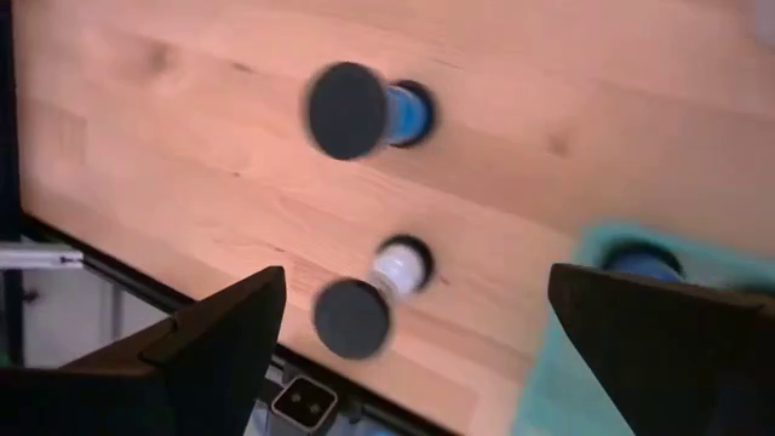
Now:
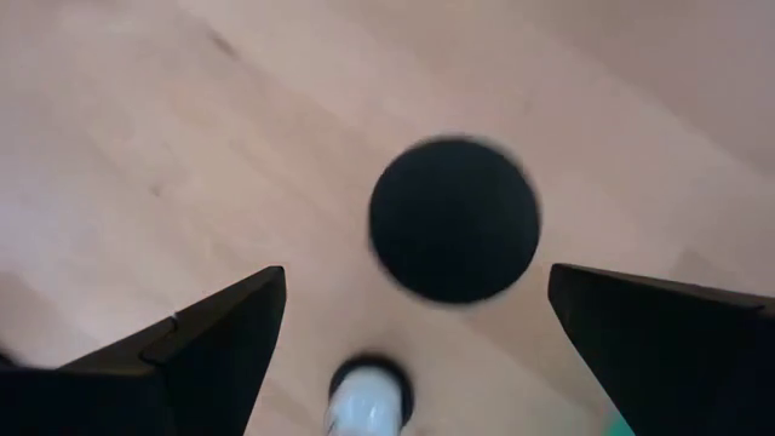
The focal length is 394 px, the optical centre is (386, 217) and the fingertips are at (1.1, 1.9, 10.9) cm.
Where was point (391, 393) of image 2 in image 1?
[415, 258]
